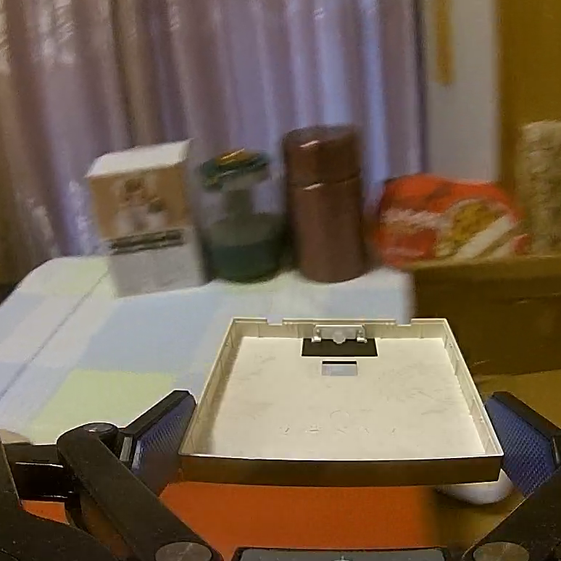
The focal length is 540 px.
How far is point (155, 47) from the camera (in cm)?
143.5
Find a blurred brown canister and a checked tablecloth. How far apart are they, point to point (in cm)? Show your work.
Blurred brown canister: at (323, 204), depth ≈ 68.3 cm
Checked tablecloth: at (111, 348), depth ≈ 61.5 cm
Offset across the image ≈ 31.3 cm
Depth offset = 68.3 - 61.5 = 6.8 cm
Total distance = √(offset across the image² + depth offset²) = √(31.3² + 6.8²) = 32.0 cm
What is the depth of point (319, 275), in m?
0.723
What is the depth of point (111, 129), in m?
1.554
